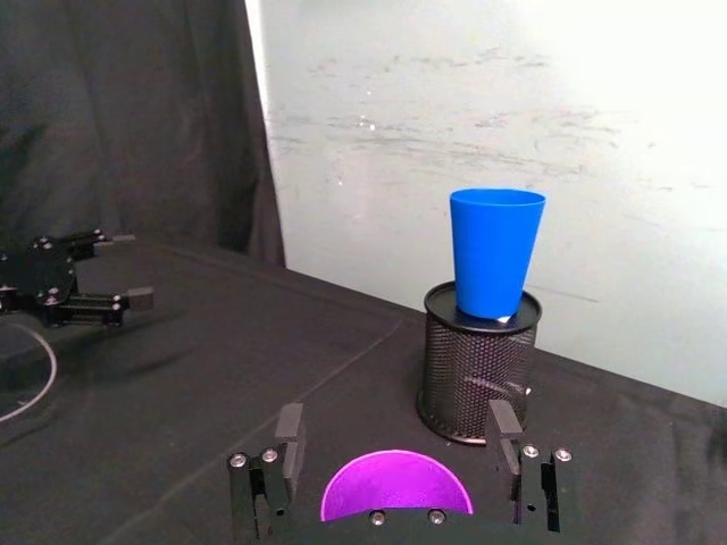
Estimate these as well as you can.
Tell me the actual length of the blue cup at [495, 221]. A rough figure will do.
Roughly 4 inches

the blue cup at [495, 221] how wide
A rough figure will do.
Roughly 2 inches

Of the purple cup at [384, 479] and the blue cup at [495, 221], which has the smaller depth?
The purple cup

